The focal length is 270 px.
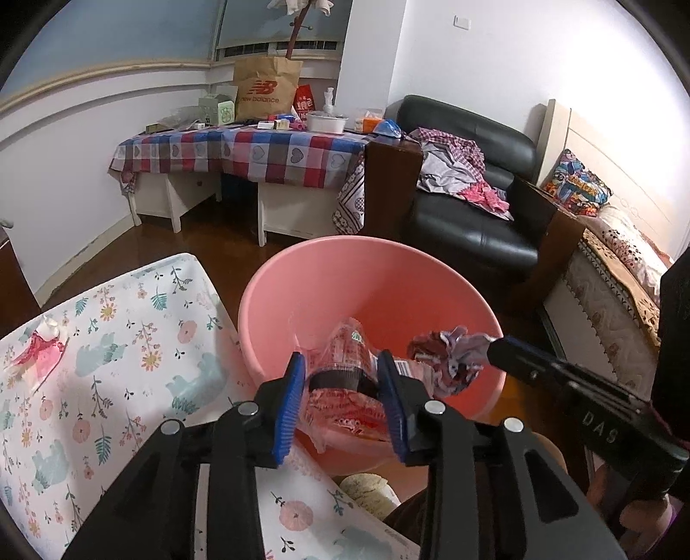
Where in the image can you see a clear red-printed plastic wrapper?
(345, 379)

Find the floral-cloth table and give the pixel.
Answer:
[108, 366]

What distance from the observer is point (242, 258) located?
1100 mm

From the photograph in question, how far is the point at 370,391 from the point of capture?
0.111 metres

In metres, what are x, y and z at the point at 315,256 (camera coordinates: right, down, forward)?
(-0.028, -0.037, 0.268)

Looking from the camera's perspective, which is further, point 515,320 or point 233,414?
point 515,320

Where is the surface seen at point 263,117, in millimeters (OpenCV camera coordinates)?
(-384, -847, 1039)

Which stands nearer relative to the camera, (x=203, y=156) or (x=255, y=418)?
(x=255, y=418)

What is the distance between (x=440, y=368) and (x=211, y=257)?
1139mm

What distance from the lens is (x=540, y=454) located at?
0.049 m

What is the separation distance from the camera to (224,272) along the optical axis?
3.327 feet

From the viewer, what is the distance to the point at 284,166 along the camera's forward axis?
34.29 inches

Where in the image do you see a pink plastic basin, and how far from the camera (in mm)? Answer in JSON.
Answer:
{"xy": [388, 280], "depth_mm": 306}

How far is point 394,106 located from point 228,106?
0.889m

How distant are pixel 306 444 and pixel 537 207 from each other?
1.135 metres

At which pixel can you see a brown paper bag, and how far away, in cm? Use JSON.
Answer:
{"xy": [265, 88], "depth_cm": 95.9}

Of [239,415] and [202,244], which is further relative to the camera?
[202,244]

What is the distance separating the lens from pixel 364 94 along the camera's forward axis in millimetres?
1117

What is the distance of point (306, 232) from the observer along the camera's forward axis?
1.108 m

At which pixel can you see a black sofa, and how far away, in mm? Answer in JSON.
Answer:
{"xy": [470, 207], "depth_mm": 928}

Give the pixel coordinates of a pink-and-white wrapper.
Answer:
(41,349)

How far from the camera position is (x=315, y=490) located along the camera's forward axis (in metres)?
0.125

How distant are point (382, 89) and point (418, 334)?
1.365m
